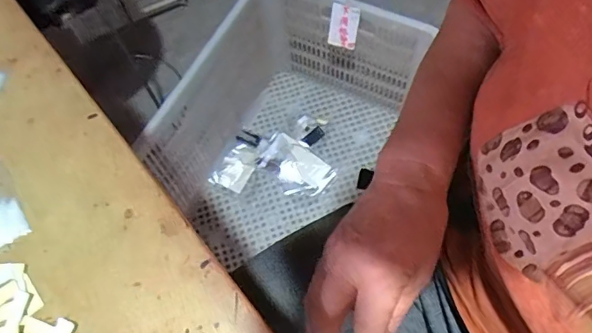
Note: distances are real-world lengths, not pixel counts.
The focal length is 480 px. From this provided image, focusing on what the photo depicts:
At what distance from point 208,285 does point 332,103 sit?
1000 mm

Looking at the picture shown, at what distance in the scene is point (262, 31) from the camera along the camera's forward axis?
3.489ft

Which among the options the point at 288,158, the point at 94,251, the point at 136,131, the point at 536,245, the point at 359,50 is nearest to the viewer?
the point at 536,245

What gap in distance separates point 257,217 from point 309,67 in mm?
428

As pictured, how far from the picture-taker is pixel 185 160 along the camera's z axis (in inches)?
41.36

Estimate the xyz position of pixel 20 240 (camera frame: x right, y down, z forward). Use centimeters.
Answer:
(-19.0, 5.1, 32.8)

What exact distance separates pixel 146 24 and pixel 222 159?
0.573 m

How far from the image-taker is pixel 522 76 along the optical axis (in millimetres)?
293

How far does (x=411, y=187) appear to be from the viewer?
323mm

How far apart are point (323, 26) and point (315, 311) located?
854 mm

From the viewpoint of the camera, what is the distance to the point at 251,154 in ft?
3.877

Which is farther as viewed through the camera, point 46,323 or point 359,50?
point 359,50

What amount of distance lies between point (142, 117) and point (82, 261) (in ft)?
3.803

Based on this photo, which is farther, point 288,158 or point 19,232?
point 288,158

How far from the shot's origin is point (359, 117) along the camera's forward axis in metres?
1.234

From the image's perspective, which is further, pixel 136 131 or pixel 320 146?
pixel 136 131

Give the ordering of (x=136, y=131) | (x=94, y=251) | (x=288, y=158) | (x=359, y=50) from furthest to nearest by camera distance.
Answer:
1. (x=136, y=131)
2. (x=288, y=158)
3. (x=359, y=50)
4. (x=94, y=251)

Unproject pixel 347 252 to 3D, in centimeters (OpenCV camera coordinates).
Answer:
(3.3, 5.5, 30.5)

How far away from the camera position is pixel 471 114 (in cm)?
35.4

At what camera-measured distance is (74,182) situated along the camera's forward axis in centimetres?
34.3

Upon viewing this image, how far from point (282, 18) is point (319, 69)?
19.3cm

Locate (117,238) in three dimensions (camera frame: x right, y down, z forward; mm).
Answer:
(-122, 49, 323)

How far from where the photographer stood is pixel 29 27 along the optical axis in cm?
39.7
